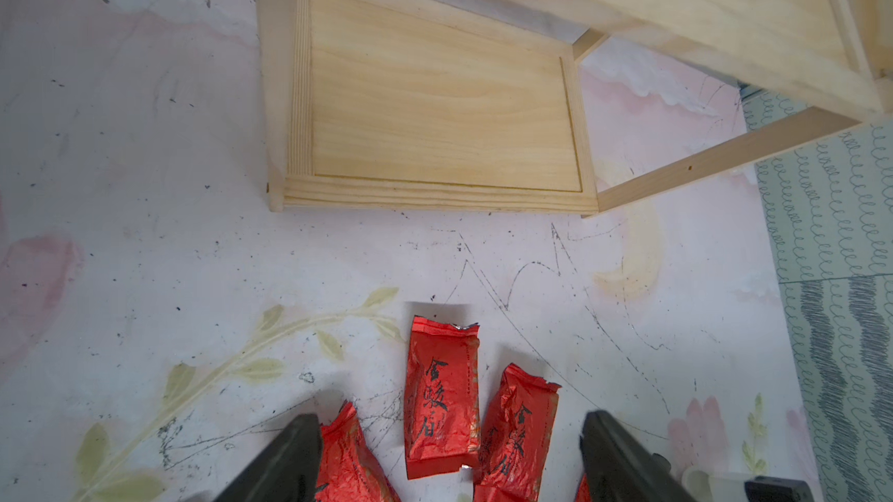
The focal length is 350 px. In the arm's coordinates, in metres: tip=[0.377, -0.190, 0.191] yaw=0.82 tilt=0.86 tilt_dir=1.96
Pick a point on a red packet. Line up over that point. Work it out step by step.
Red packet: at (442, 363)
Where the gripper would land: (346, 381)
Gap right in the picture ≈ 0.064 m
Gap up in the picture ≈ 0.011 m
Picture right, in the arm's axes = (cos(yaw), sin(yaw)) = (cos(0.82), sin(0.82)) = (0.682, 0.731)
Picture up, in the arm's axes = (-sin(yaw), cos(yaw)) = (-0.731, 0.682)
Move = gap right · picture right + gap up · picture up = 0.064 · (0.682, 0.731) + 0.011 · (-0.731, 0.682) = (0.036, 0.054) m
New position = tip + move = (0.377, -0.190) + (0.036, 0.054) = (0.413, -0.136) m
Length of the move = √(0.036² + 0.054²) = 0.065 m
Lined up before the move (within 0.02 m)? 0.065 ≥ 0.02, so no
